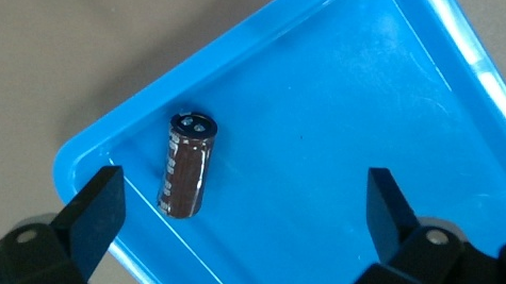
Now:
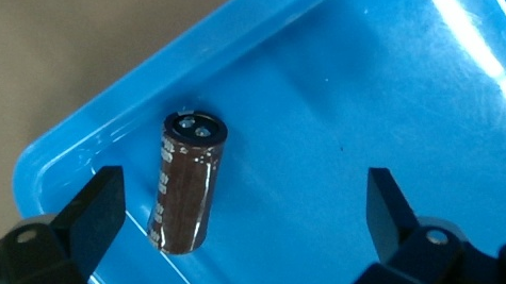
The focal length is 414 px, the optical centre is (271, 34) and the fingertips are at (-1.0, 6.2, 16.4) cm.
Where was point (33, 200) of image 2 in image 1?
[69, 185]
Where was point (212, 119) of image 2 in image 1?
[206, 118]
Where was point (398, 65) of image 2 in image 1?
[340, 77]
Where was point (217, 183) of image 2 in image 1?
[210, 166]
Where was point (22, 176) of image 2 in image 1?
[60, 166]
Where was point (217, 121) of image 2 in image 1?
[210, 120]
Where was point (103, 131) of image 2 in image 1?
[124, 130]
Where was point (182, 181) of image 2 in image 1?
[185, 164]
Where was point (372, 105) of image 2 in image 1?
[322, 106]
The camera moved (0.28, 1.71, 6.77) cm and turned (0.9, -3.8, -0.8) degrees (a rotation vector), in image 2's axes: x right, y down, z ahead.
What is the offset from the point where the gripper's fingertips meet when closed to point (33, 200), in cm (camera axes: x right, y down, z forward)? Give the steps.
In image 1: (69, 185)
Lens distortion: small
With the camera's turn undone = (69, 185) rotated by (-0.9, 3.8, 0.8) degrees = (99, 185)
Shift in x = 99 - 33 = 66 px
Pixels from centre = 99 - 271 = -172 px
Depth = (focal length * move right - pixels from centre * move ahead) / shift = (414 * 0.28 - (-172) * 6.77) / 66 = (115.92 - (-1164.44)) / 66 = 1280.36 / 66 = 19.4 cm
Right of the camera ~ -11.3 cm
Down from the camera ~ 7.9 cm
Offset = (right, down, depth) - fingertips = (-11.3, 7.9, 19.4) - (-1.0, 6.2, 16.4) = (-10.3, 1.7, 3.0) cm
Between the fingers? no
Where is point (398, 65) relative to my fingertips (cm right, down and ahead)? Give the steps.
In image 1: (340, 77)
Lens distortion: small
With the camera's turn undone = (340, 77) rotated by (-0.9, 3.8, 0.8) degrees = (368, 85)
Shift in x = 368 - 398 = -30 px
Pixels from centre = 368 - 271 = 97 px
Depth = (focal length * move right - pixels from centre * move ahead) / shift = (414 * 0.28 - 97 * 6.77) / (-30) = (115.92 - 656.69) / (-30) = -540.77 / (-30) = 18.0 cm
Right of the camera = (x - centre x) * depth / focal length = (398 - 271) * 18.0 / 414 = 5.5 cm
Down from the camera = (y - centre y) * depth / focal length = (65 - 34) * 18.0 / 414 = 1.3 cm
Offset = (right, down, depth) - fingertips = (5.5, 1.3, 18.0) - (-1.0, 6.2, 16.4) = (6.5, -4.9, 1.6) cm
Between the fingers? no
